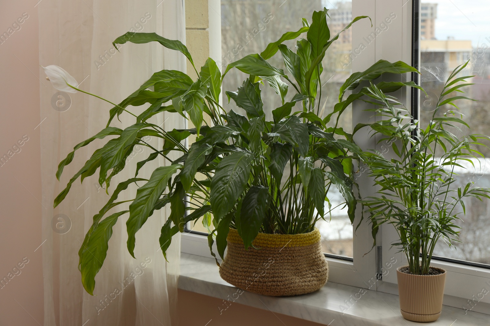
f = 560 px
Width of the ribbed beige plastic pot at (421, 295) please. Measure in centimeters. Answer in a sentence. A grasp on the ribbed beige plastic pot at (421, 295) requires a jaw opening of about 10.3 cm.
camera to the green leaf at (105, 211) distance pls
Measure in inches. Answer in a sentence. The distance between the lens and the green leaf at (105, 211) is 51.8 in.
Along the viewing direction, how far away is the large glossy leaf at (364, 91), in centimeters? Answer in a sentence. The range from the camera to the large glossy leaf at (364, 91) is 139.3 cm.
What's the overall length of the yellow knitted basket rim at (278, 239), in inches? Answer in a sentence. The physical length of the yellow knitted basket rim at (278, 239) comes to roughly 9.3 in.
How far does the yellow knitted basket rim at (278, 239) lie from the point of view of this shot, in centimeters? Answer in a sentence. The yellow knitted basket rim at (278, 239) is at a depth of 140.1 cm.
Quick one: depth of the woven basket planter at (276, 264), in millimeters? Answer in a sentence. In camera coordinates, the woven basket planter at (276, 264) has a depth of 1402 mm.
